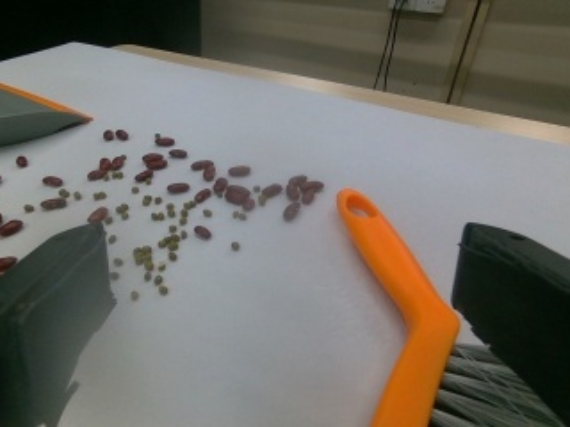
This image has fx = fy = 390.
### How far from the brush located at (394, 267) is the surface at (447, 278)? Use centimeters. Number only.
4

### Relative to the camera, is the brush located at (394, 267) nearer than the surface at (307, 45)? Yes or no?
yes

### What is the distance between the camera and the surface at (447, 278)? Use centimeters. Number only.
21

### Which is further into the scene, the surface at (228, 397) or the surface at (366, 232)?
surface at (366, 232)

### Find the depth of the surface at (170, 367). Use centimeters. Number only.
16

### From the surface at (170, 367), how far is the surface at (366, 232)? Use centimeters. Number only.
12

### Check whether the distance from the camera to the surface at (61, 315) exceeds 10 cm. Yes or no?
no

